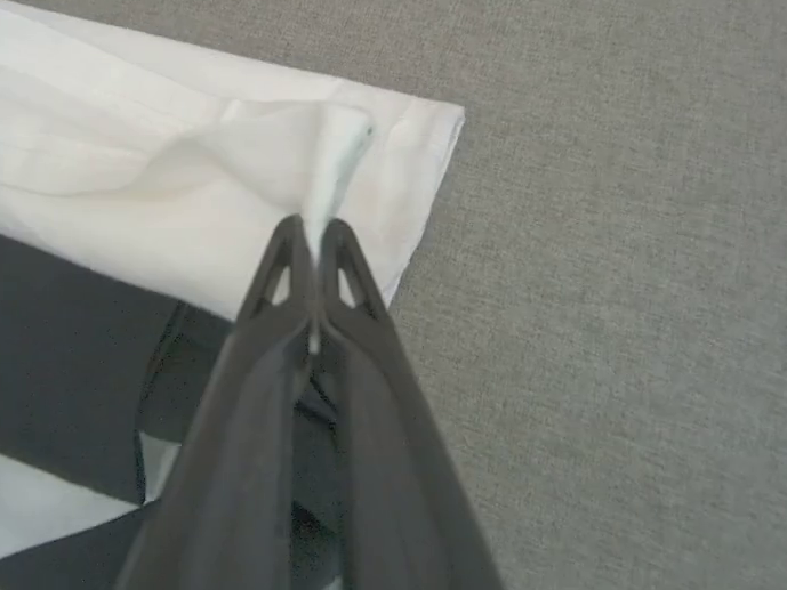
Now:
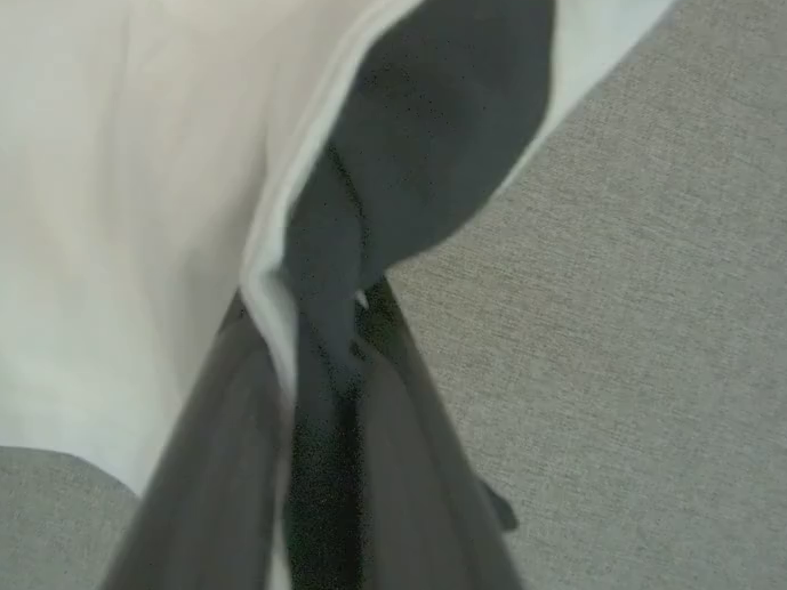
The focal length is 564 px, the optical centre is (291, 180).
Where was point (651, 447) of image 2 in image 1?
out of view
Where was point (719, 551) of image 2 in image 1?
out of view
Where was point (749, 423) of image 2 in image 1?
out of view
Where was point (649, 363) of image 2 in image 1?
out of view
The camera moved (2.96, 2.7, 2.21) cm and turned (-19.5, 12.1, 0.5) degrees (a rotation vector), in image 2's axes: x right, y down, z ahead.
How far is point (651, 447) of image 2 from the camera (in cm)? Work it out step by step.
Same point in image 1: out of view, so can't triangulate
Estimated depth ≈ 19.6 cm
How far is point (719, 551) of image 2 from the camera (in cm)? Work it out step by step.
Same point in image 1: out of view, so can't triangulate
Estimated depth ≈ 19.6 cm
